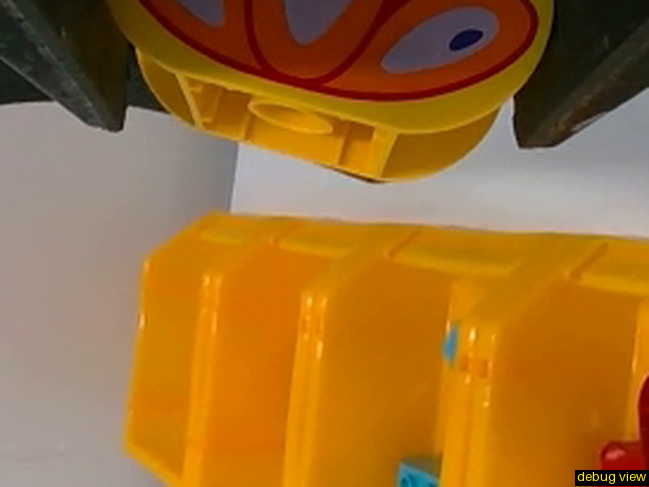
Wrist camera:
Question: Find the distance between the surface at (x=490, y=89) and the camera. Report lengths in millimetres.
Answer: approximately 122 millimetres

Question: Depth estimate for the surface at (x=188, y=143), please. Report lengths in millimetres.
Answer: approximately 769 millimetres

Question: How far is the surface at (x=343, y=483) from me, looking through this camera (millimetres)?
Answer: approximately 463 millimetres

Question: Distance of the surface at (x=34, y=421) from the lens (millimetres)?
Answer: approximately 714 millimetres

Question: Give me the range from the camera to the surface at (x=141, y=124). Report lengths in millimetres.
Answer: approximately 745 millimetres

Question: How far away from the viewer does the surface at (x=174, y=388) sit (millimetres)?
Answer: approximately 649 millimetres

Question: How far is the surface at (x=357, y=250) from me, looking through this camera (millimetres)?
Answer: approximately 478 millimetres

